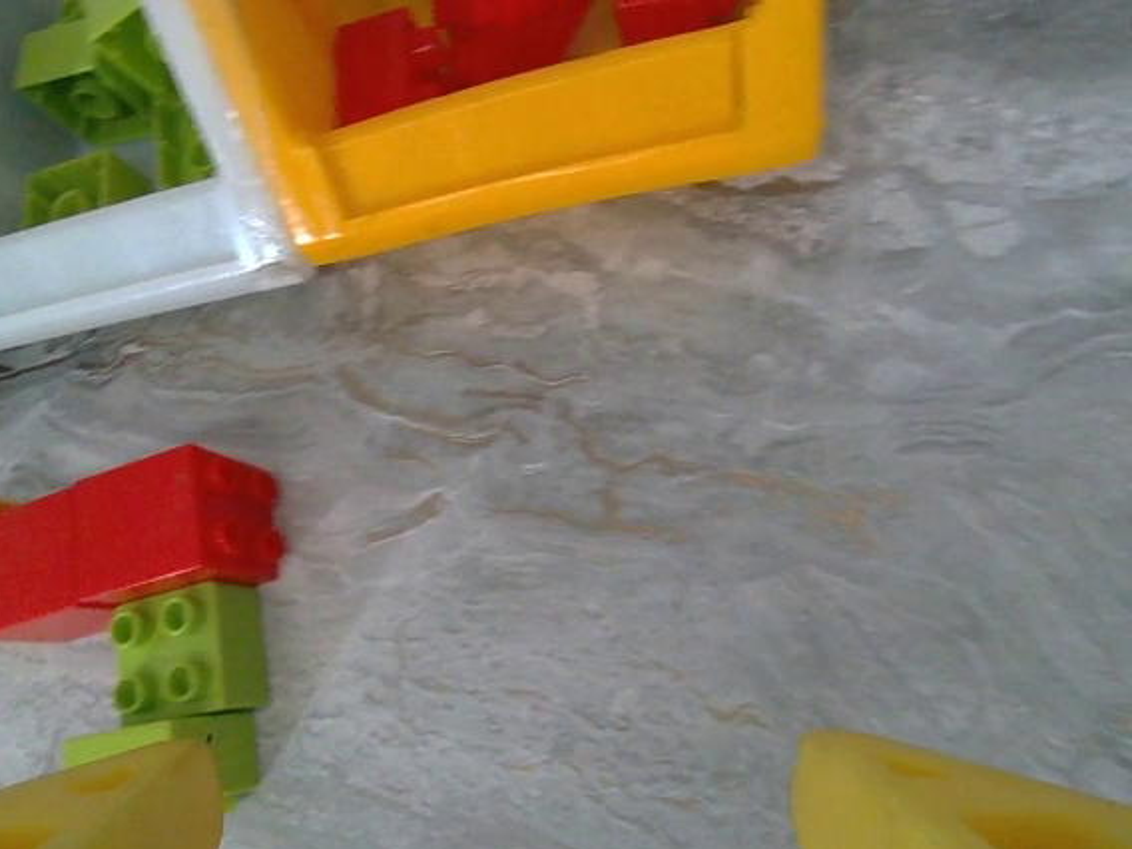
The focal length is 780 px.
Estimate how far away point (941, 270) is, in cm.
17.1
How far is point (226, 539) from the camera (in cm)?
18.8
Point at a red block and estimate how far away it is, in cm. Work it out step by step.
Pixel: (182, 517)
Endpoints: (167, 451), (186, 584)
Size in the image = sqrt((186 - 167)^2 + (584 - 451)^2) = 134 px
Real size ≈ 3.3 cm
Distance from the camera = focal length * real size / size in the image = 780 * 3.3 / 134 = 19.2 cm
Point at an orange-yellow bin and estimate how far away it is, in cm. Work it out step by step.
Pixel: (708, 104)
Endpoints: (248, 131), (820, 131)
Size in the image = 820 - 248 = 572 px
Real size ≈ 12.1 cm
Distance from the camera = focal length * real size / size in the image = 780 * 12.1 / 572 = 16.5 cm
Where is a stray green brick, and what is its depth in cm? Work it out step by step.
Pixel: (190, 642)
Endpoints: (118, 660), (262, 640)
Size in the image = sqrt((262 - 118)^2 + (660 - 640)^2) = 145 px
Real size ≈ 3.6 cm
Distance from the camera = focal length * real size / size in the image = 780 * 3.6 / 145 = 19.4 cm
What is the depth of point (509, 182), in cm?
17.0
